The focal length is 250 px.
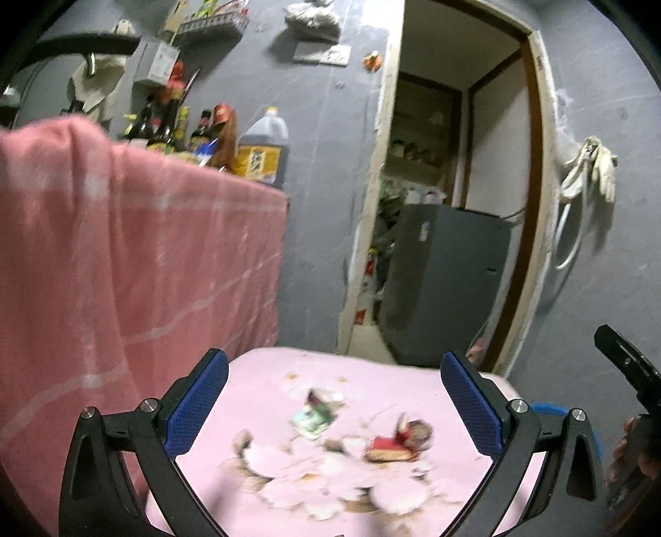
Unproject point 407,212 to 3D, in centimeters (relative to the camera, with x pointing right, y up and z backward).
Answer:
(43.6, 38.1, -138.0)

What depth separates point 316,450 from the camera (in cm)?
19.6

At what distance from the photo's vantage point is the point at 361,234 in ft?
2.358

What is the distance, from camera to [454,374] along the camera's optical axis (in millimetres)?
91

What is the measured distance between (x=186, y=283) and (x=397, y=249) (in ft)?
4.598

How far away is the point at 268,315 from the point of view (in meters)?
0.583

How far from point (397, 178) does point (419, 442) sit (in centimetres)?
196.9

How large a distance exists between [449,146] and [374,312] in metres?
1.492

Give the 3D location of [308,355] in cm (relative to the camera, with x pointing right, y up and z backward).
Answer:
(-3.4, -11.5, -36.7)

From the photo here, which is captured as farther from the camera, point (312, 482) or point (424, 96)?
point (424, 96)

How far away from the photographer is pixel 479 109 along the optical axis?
1377 millimetres

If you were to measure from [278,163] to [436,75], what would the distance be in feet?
6.413

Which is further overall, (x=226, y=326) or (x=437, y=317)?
(x=437, y=317)

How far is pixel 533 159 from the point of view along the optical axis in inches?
28.56

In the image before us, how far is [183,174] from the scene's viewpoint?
0.165 metres

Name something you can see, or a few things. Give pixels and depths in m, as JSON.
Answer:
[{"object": "green-white packet", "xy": [312, 419], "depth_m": 0.237}, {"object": "oil jug", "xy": [262, 145], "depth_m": 0.566}, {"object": "red wrapper", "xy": [391, 448], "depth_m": 0.195}]

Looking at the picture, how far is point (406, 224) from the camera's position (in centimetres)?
138.6

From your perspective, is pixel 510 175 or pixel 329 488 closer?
pixel 329 488
